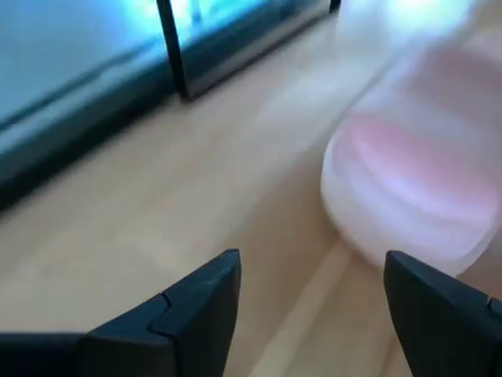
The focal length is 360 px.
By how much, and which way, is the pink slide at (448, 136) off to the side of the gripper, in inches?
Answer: 2.8 in to the right.
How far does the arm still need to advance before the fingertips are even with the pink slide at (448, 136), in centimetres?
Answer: Approx. 7.9 cm.
